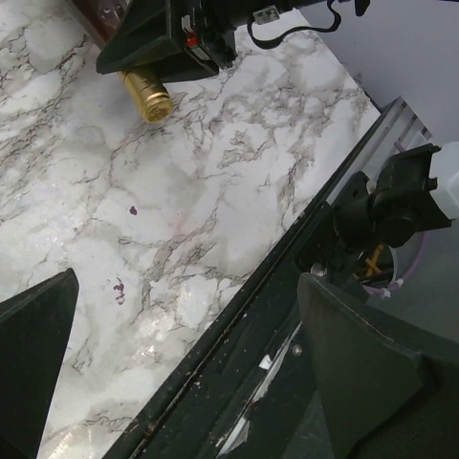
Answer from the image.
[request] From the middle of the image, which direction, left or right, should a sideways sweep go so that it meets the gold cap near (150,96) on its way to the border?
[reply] left
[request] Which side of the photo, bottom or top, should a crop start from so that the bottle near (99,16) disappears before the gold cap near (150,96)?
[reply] top
